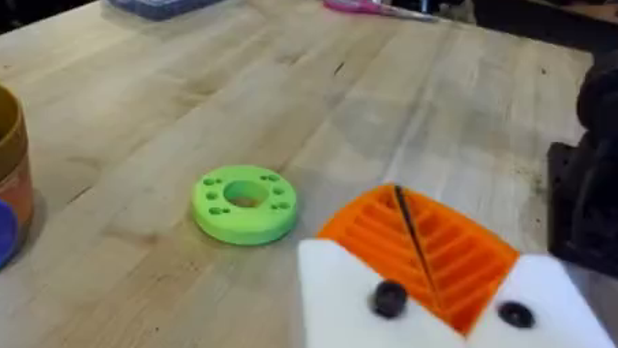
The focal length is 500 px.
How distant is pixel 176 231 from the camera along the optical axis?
393mm

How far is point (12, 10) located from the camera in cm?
252.0

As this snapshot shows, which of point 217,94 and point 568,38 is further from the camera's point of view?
point 568,38

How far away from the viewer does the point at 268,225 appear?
38.9 centimetres

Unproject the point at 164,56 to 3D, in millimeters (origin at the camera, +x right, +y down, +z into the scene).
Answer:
(-193, -156, 654)

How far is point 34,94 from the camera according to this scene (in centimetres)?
53.1

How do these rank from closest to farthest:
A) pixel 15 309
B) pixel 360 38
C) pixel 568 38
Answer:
1. pixel 15 309
2. pixel 360 38
3. pixel 568 38

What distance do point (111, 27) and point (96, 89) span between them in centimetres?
19.2

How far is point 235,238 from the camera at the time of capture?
0.38m

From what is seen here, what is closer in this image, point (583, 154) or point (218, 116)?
point (583, 154)

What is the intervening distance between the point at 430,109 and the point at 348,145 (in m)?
0.15

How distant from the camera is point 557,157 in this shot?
558mm

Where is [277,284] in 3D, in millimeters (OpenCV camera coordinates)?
(-23, 82, 364)

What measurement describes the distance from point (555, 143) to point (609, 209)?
0.14 meters

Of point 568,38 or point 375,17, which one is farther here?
point 568,38

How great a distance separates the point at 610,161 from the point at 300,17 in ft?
1.83

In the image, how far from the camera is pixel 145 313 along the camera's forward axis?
1.067 feet

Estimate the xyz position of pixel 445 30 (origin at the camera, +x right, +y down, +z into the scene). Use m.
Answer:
(0.239, -0.252, 0.900)

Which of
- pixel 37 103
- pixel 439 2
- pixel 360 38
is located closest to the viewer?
pixel 37 103

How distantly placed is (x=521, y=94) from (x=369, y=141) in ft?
0.95

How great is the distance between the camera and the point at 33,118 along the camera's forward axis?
19.42 inches

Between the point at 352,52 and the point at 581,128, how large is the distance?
1.058ft

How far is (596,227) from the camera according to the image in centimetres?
45.3
